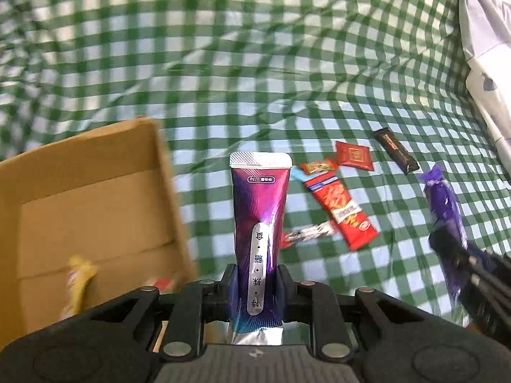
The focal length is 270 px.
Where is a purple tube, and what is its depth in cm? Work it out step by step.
Position in the image: (260, 176)
Edges: (260, 152), (260, 329)
Size in pixels = 329 − 152 = 177 px
True size ≈ 10.7 cm
Distance from the camera = focal length × true size ÷ size in pixels = 270 × 10.7 ÷ 177 = 16.3 cm
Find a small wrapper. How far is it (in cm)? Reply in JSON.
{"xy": [349, 155], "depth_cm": 48.9}
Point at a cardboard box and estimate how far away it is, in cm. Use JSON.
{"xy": [95, 194], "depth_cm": 35.8}
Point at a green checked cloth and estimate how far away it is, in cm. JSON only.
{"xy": [293, 58], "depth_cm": 50.8}
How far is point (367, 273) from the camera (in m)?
0.379
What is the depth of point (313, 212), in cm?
42.5
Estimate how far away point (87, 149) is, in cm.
30.8
